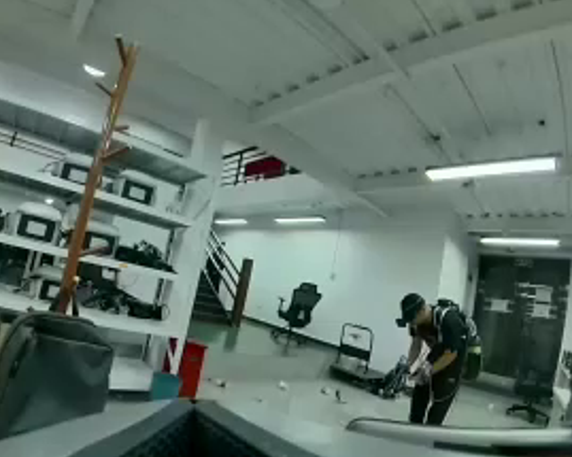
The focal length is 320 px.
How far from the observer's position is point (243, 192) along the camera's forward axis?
6.38 m

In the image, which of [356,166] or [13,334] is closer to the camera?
[13,334]

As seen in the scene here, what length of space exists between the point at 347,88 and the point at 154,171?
1.68m

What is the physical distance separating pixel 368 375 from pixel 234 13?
4.32m

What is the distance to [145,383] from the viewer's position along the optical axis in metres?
1.97

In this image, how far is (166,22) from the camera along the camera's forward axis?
6.927 feet

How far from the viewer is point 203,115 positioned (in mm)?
2960

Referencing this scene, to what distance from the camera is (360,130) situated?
3.44m

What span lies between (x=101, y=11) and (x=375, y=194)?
4.19 meters

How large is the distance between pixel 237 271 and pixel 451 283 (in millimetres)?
3808

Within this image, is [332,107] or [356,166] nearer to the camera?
[332,107]

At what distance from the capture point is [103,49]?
7.200 ft

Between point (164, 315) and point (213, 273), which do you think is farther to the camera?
point (213, 273)

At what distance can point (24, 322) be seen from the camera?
0.53 m

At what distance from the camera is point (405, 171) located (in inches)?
164.49

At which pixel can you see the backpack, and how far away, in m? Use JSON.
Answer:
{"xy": [47, 375], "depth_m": 0.542}

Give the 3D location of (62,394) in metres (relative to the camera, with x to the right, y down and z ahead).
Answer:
(-0.492, 0.391, 0.558)

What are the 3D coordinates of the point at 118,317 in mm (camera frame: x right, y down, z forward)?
(-1112, 614, 1909)
